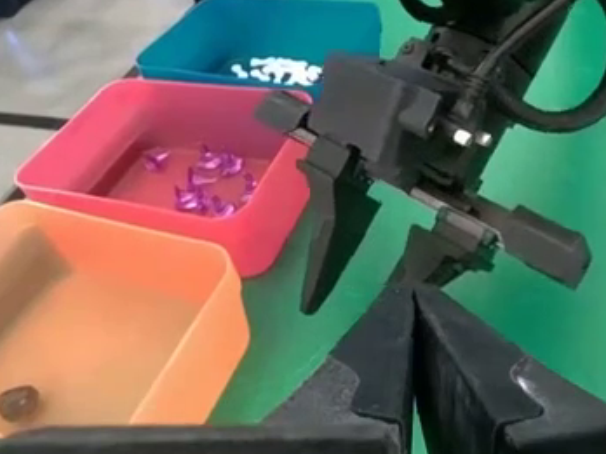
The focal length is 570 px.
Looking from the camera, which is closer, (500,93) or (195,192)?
(500,93)

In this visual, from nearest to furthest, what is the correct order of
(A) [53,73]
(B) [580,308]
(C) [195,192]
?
(B) [580,308], (C) [195,192], (A) [53,73]

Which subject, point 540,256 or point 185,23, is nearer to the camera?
point 540,256

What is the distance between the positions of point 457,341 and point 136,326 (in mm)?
336

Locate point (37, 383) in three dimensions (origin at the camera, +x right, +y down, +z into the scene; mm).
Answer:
(-165, 98, 370)

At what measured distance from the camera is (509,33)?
0.775 feet

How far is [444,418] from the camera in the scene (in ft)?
0.257

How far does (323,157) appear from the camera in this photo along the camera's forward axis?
0.913 feet

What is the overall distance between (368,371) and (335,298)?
29.7 centimetres

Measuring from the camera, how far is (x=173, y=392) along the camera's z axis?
0.284m

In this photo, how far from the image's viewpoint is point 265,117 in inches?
12.10

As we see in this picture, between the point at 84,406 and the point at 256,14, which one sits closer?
the point at 84,406

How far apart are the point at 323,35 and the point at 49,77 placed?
230.0 cm

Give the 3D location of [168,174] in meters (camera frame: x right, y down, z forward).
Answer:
(-0.113, -0.044, 0.490)

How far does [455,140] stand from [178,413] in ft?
0.628

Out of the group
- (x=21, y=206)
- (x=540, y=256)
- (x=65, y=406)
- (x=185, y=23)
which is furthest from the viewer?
(x=185, y=23)

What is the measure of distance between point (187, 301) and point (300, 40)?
0.293 meters

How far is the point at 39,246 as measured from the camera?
0.415 m

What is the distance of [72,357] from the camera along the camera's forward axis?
0.378 metres

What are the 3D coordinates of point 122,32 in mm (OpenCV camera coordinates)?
(-824, -900, 2658)

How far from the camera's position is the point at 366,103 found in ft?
0.737

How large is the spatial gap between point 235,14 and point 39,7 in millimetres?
3007

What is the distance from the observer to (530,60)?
0.858ft
